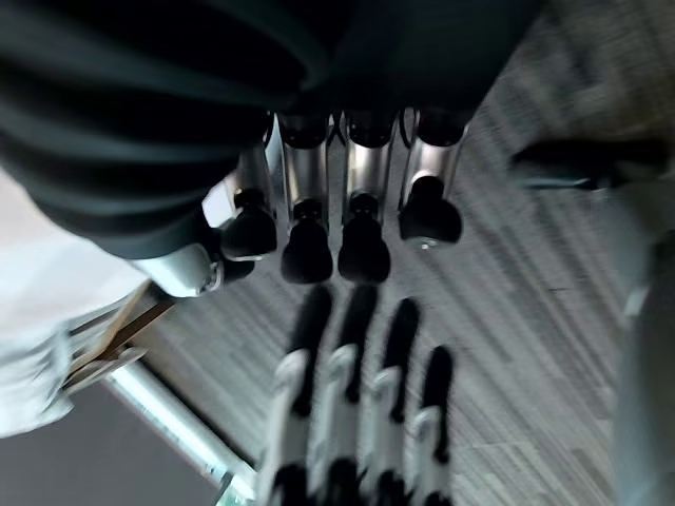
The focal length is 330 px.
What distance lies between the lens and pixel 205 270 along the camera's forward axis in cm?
12.6

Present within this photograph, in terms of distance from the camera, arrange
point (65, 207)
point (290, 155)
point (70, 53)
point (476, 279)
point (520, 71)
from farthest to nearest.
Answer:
point (476, 279)
point (520, 71)
point (290, 155)
point (65, 207)
point (70, 53)

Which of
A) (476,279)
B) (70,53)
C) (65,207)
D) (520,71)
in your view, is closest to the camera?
(70,53)

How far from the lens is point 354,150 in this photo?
0.127 metres

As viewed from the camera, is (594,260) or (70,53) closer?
(70,53)

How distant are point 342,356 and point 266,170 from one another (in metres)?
0.078

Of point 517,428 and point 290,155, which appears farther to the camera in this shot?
point 517,428

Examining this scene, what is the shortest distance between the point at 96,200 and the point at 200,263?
0.154ft

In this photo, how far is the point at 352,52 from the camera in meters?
0.077

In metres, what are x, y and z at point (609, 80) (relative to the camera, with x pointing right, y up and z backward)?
(0.392, 0.257, -0.449)

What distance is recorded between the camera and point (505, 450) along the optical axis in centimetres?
97.3

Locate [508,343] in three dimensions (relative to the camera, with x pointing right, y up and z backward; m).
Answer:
(0.440, -0.174, -0.786)

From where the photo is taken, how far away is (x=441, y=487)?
0.403 feet

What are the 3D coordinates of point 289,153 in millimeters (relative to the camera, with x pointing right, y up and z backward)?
(-12, 45, -128)

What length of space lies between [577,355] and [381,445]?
2.728ft

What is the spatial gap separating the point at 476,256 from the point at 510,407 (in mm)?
474

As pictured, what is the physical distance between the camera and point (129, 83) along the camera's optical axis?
2.32 inches

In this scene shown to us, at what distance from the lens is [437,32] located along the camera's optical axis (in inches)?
2.79

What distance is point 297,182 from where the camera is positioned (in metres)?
0.135

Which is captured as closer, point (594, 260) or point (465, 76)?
point (465, 76)

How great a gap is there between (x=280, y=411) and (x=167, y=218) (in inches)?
2.56

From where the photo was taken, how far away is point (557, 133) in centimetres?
51.1

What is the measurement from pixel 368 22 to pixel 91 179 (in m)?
0.070
